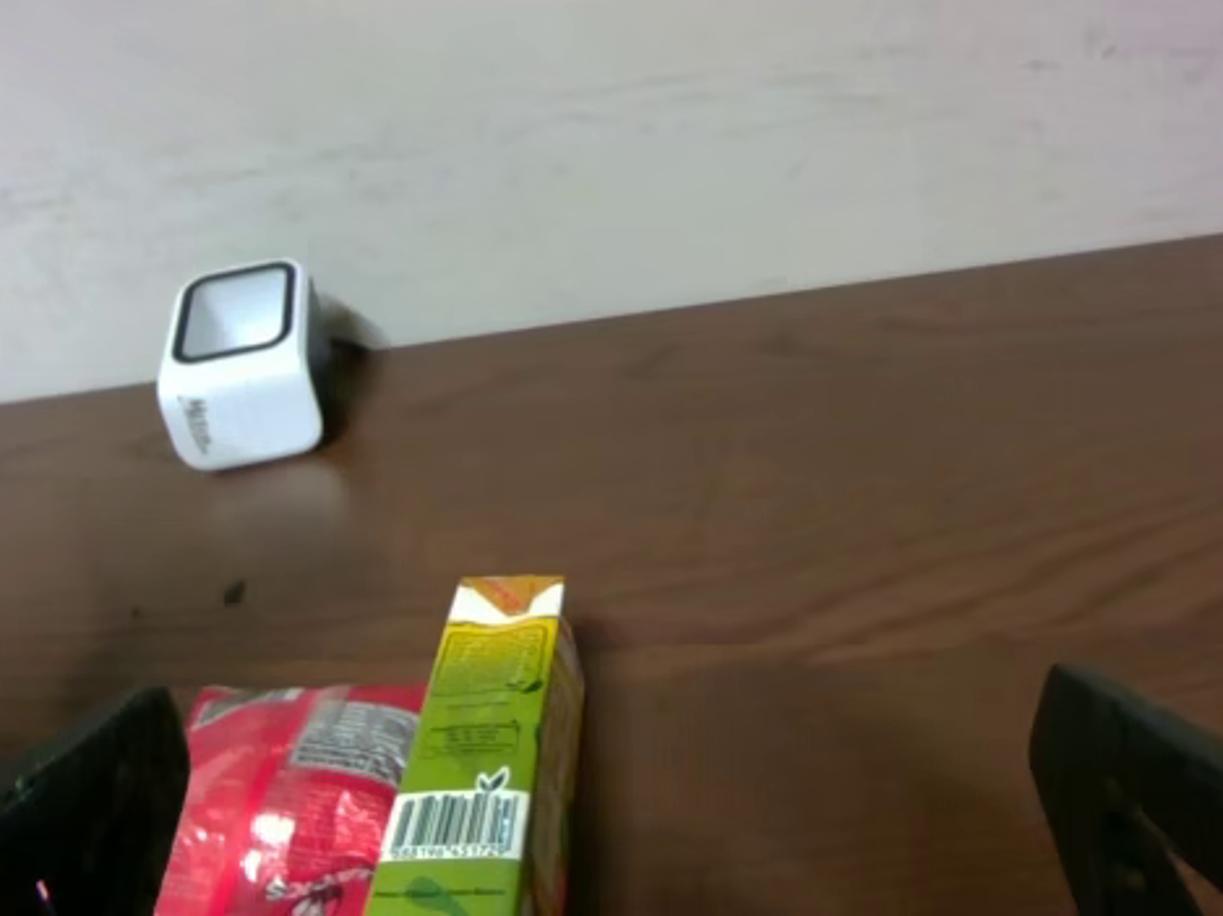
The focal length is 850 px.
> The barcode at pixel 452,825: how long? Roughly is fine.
3 centimetres
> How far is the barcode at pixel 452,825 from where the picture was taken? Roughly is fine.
22 centimetres
